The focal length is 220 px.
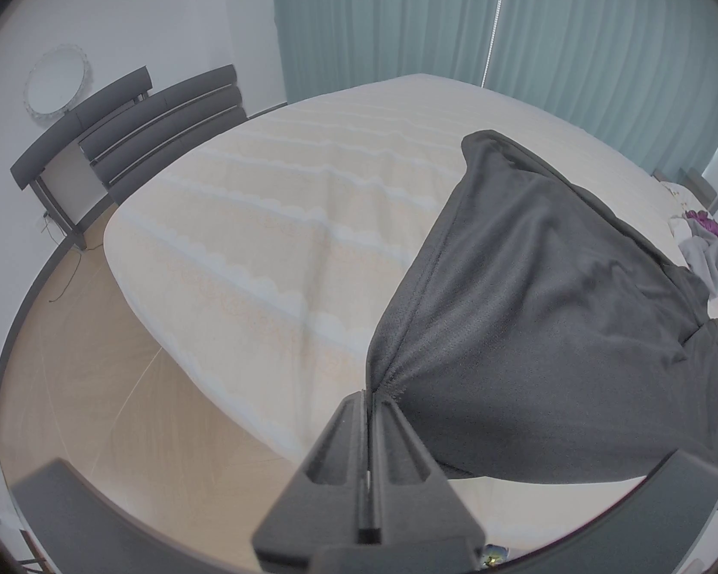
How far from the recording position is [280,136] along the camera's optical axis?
309 mm

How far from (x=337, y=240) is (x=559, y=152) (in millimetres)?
553

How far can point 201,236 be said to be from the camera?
0.185m

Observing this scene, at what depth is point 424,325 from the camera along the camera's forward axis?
0.123 metres

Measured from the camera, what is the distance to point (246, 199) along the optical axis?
0.699 feet

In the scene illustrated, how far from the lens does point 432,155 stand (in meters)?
0.266

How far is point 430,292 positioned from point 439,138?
0.308 metres

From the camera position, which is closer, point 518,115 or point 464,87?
point 518,115

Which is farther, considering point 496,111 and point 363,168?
point 496,111

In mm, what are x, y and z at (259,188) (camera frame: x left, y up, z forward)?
(110, 108, 224)

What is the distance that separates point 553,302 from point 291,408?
18.6 cm

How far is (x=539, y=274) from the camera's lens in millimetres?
137

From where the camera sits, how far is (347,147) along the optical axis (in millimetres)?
276

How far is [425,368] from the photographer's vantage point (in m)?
0.111

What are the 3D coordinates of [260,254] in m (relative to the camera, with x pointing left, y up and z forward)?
(0.079, 0.025, 0.170)

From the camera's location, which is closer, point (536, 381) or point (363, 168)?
point (536, 381)

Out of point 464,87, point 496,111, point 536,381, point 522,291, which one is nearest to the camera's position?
point 536,381

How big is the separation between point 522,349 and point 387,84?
2.893ft

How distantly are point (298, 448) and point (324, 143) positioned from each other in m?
0.346

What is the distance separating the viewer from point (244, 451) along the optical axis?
42.4 centimetres

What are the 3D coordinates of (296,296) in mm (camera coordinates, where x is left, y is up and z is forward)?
(43, -6, 150)

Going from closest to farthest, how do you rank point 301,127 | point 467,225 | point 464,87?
point 467,225
point 301,127
point 464,87

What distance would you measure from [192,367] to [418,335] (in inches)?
6.18
